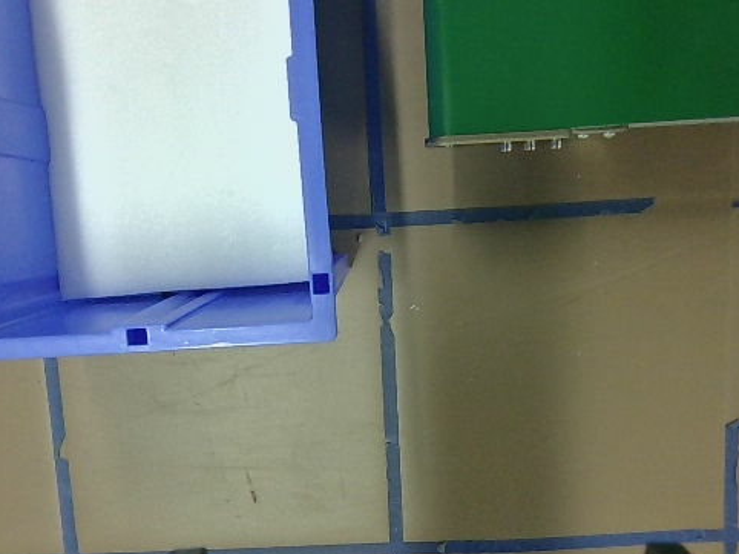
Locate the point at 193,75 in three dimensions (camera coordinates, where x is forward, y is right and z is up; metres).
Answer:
(0.446, -0.109, 0.125)

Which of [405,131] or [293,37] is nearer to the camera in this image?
[293,37]

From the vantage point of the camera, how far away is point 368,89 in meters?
0.477

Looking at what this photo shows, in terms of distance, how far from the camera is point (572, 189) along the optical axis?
18.86 inches

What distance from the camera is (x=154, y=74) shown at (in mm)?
447

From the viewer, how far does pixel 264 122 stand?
0.447 meters

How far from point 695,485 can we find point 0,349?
0.455 metres

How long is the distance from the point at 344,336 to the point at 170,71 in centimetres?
20.6

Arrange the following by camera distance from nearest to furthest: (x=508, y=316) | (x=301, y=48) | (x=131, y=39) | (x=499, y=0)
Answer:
(x=301, y=48) < (x=499, y=0) < (x=131, y=39) < (x=508, y=316)

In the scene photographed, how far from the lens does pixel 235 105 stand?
447 mm

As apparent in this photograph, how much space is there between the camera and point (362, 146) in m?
0.481

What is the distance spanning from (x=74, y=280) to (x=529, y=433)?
326 millimetres

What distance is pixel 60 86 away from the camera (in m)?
0.450

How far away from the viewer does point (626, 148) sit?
0.475m

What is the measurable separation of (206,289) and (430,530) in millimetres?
236

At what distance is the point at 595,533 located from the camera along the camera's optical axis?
1.652ft

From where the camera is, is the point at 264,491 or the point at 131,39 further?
the point at 264,491

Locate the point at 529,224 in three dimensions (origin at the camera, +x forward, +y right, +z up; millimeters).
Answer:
(483, 108, 35)

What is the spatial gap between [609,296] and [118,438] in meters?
0.362

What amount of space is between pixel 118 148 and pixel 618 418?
1.251ft

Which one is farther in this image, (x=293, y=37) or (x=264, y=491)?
(x=264, y=491)

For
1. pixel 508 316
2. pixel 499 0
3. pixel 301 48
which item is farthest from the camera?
pixel 508 316

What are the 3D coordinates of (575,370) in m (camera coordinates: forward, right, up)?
(0.492, 0.144, -0.065)
